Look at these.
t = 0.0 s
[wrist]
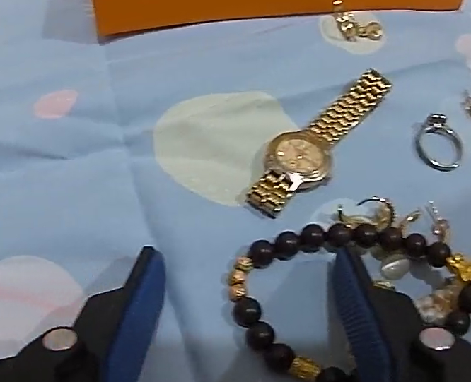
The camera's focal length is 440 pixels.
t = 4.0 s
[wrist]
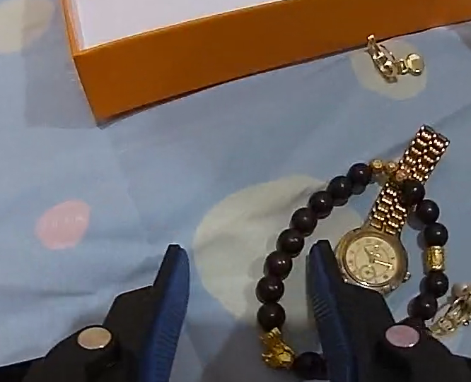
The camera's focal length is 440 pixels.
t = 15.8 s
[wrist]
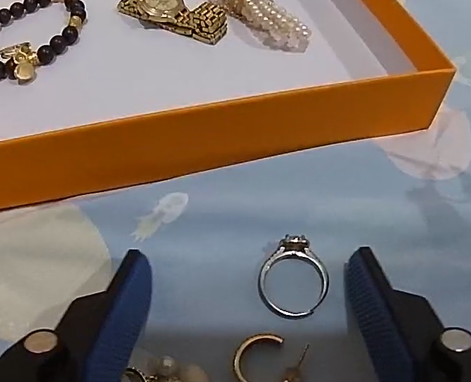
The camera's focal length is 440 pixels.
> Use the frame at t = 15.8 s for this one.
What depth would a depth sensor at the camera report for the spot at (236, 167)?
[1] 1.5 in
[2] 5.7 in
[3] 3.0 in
2
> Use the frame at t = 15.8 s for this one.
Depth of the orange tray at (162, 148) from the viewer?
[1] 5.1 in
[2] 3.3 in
1
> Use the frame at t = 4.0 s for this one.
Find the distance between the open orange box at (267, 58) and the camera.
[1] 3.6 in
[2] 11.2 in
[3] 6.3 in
3
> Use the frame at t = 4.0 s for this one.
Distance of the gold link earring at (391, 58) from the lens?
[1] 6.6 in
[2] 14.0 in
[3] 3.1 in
1
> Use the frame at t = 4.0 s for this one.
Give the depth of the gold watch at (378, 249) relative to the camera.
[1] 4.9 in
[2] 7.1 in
1
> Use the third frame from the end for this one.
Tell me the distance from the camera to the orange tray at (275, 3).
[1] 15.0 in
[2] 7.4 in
2
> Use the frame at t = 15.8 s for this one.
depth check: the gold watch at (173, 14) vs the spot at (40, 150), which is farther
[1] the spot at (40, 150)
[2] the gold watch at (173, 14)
2
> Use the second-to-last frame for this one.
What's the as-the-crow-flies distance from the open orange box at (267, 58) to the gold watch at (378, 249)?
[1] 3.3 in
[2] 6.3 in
1
